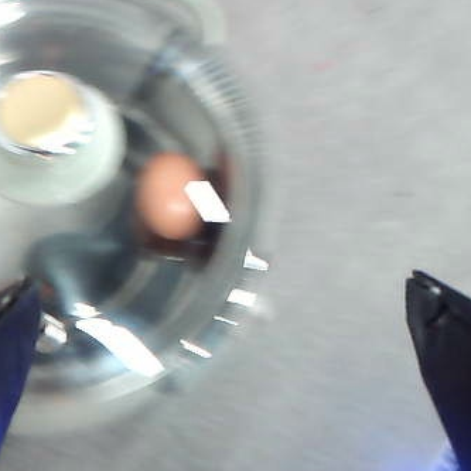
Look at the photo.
Say whether the lid @ x=50, y=133 is left of the gripper.
Answer: Yes
Lateral offset, tool tip to the egg @ x=166, y=211? In mm, please. Count right as positive.
Answer: -36
Along the direction of approach, how far does the egg @ x=166, y=211 lie ahead of the tips? In mm, please.
Answer: 256
